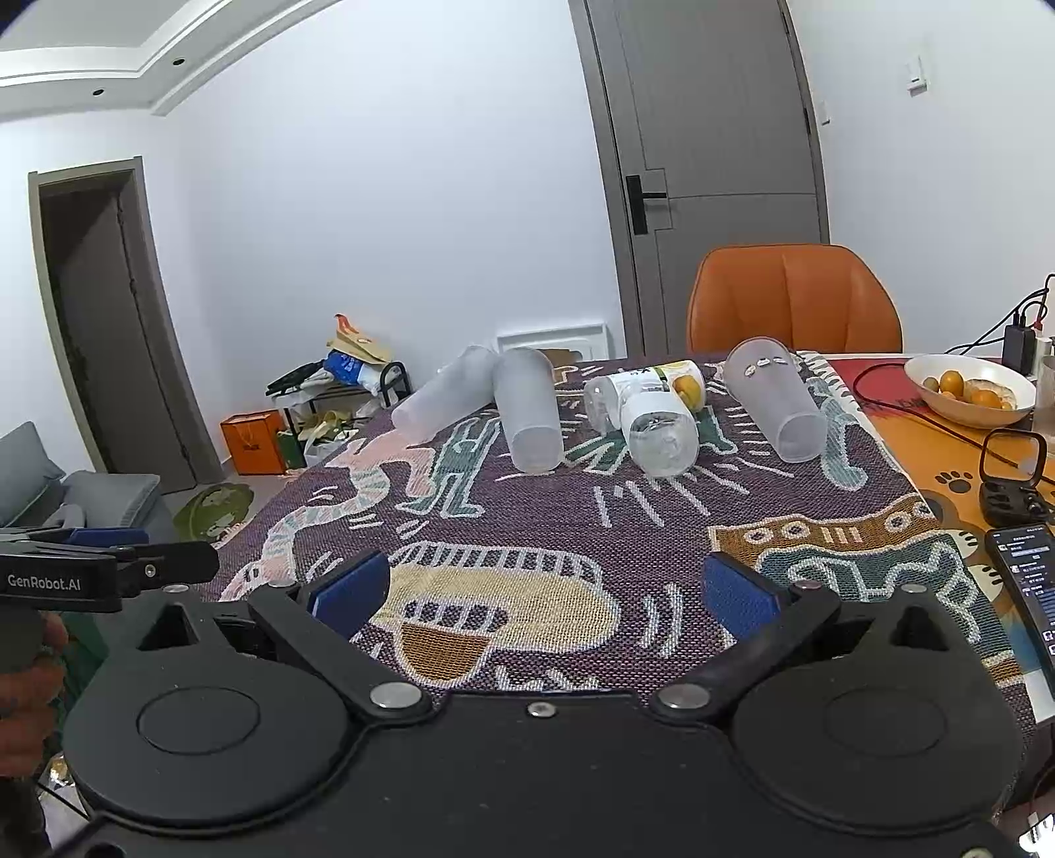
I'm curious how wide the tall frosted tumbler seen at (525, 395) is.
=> Edge to edge, the tall frosted tumbler seen at (525, 395) spans 6.2cm.
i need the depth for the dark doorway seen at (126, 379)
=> The dark doorway seen at (126, 379) sits 223.2cm from the camera.
